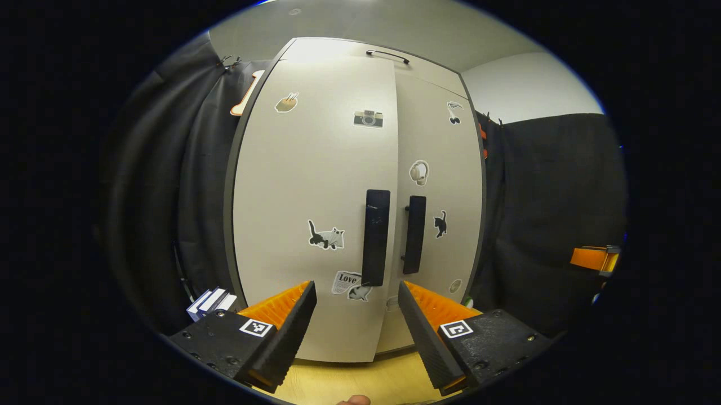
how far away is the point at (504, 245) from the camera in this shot About 25 in.
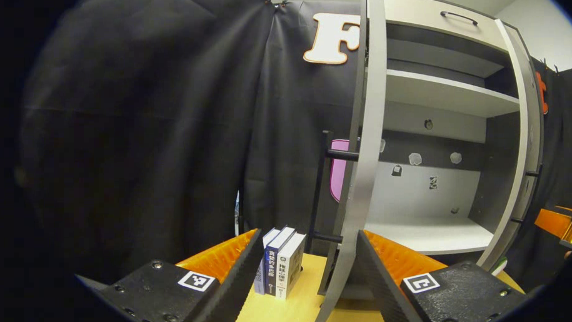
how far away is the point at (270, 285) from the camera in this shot About 20 in.
